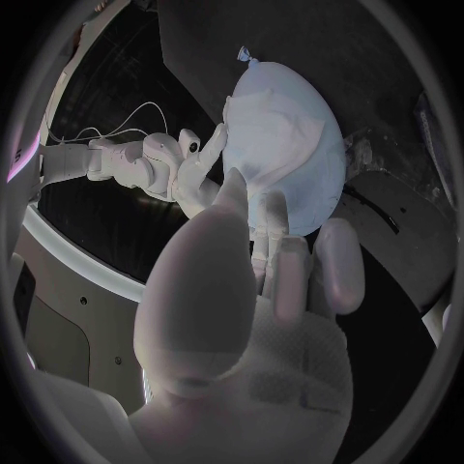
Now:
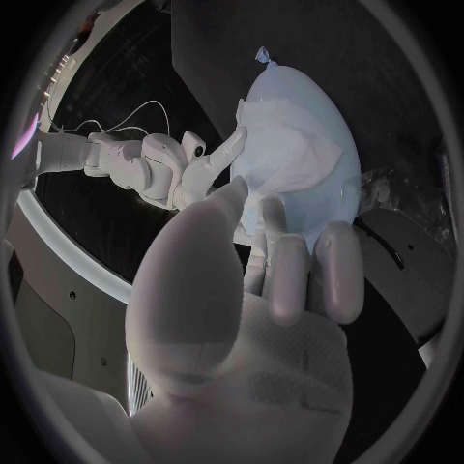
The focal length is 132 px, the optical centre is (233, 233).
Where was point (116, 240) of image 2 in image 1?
[122, 241]
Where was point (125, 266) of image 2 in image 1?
[132, 265]
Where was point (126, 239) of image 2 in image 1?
[131, 239]
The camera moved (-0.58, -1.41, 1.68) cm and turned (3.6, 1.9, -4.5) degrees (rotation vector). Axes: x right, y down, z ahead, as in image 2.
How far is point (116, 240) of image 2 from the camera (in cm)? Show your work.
Match in image 1: (122, 241)
Lens distortion: too large to triangulate
Depth ≈ 95.9 cm
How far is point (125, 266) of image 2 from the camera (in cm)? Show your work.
Match in image 1: (132, 265)
Lens distortion: too large to triangulate
Depth ≈ 112.8 cm
